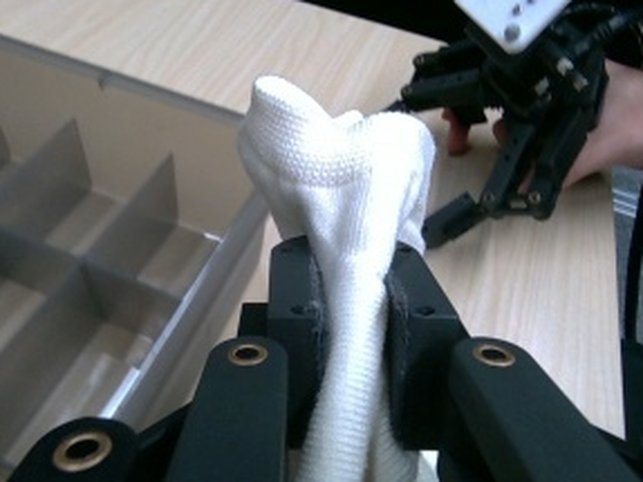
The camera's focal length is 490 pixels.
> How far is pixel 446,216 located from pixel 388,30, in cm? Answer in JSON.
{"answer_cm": 26}
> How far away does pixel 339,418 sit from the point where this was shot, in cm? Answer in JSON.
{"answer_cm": 8}
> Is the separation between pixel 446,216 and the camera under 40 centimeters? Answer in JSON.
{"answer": true}
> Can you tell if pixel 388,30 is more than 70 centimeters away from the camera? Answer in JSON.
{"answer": false}
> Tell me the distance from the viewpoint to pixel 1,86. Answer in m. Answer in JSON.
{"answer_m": 0.25}
